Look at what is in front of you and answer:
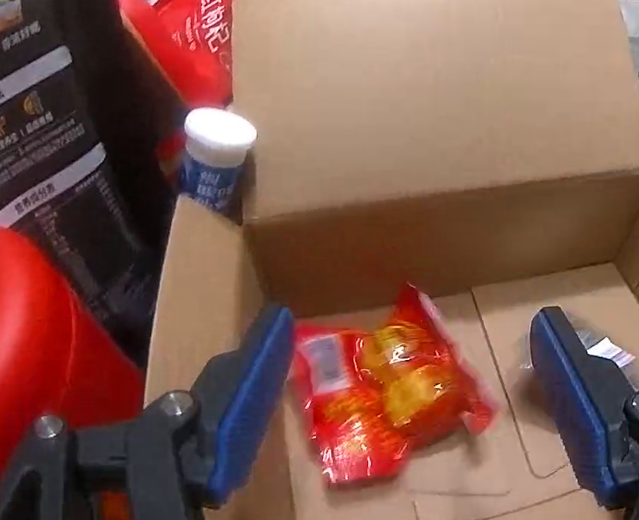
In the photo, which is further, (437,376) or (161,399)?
(437,376)

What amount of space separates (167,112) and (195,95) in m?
0.02

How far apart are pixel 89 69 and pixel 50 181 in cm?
5.2

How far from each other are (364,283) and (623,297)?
0.17 metres

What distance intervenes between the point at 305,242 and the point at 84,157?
11.5cm

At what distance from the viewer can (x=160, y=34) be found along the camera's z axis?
0.19 m

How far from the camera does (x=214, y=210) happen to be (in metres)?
0.21

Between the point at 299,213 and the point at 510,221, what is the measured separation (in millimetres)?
111

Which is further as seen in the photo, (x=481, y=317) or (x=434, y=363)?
(x=481, y=317)

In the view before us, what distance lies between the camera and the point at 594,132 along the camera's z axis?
209mm

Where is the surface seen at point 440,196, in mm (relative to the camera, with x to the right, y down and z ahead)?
(58, -30, 216)

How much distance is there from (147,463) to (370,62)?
20.1cm

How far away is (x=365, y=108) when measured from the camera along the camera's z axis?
0.21 meters

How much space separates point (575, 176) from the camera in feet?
0.70

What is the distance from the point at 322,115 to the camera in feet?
0.70

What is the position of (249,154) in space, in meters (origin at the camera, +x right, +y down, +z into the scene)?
(-0.034, -0.049, 0.216)

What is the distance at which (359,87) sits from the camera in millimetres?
213

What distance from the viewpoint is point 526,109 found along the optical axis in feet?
0.69

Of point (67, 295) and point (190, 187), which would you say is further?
point (190, 187)

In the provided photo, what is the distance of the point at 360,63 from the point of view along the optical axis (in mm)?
212

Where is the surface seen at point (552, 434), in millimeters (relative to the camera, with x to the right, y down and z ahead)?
(117, 97, 210)

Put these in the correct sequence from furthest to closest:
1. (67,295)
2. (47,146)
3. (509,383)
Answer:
(509,383)
(47,146)
(67,295)

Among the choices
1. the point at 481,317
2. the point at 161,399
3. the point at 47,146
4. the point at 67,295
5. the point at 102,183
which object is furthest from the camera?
the point at 481,317
